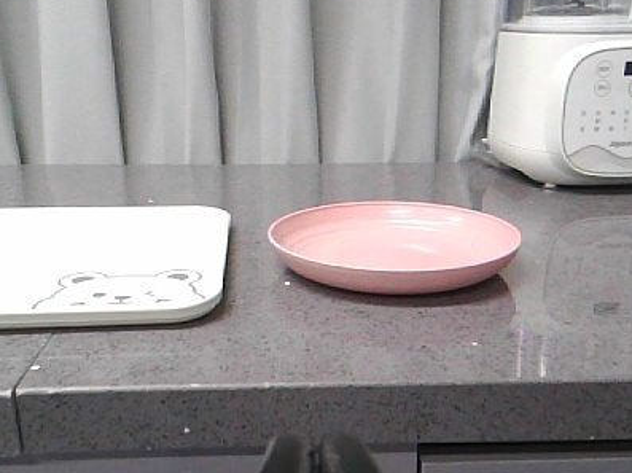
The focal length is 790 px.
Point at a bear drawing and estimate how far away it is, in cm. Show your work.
Location: (83, 289)
Edges: (54, 292), (194, 288)
Size in pixels = √((194 - 54)² + (292 - 288)²) = 140 px
Physical size ≈ 9.8 cm
Distance = focal length · physical size / size in pixels = 790 · 9.8 / 140 = 55.3 cm
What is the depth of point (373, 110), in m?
1.035
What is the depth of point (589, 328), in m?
0.515
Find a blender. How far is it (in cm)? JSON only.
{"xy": [596, 85], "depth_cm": 80.9}
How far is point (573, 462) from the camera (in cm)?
47.7
